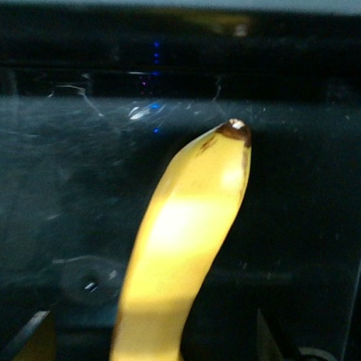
in-hand camera vertical offset from the gripper's centerline to the banana near (186, 237): Up 43 mm
the banana near (186, 237) sideways correction: Right 13 mm
camera depth of the banana near (186, 237): 142 mm
